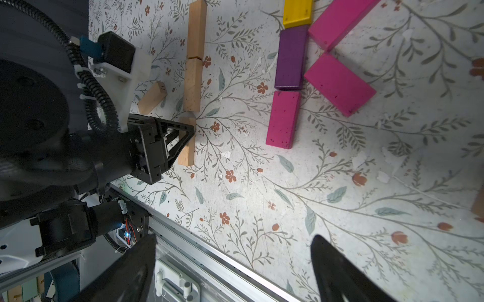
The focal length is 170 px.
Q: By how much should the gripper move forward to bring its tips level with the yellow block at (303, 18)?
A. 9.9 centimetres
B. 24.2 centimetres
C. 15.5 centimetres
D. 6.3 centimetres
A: C. 15.5 centimetres
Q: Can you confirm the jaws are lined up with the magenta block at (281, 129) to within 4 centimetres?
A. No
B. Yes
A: A. No
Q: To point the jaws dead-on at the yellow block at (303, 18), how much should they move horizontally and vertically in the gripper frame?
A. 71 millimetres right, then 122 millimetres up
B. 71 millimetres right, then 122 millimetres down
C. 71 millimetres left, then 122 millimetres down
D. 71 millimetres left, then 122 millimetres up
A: A. 71 millimetres right, then 122 millimetres up
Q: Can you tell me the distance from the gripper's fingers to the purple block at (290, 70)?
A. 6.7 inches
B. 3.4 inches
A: A. 6.7 inches
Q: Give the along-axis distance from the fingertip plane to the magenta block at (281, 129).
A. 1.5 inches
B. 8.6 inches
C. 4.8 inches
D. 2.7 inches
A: C. 4.8 inches
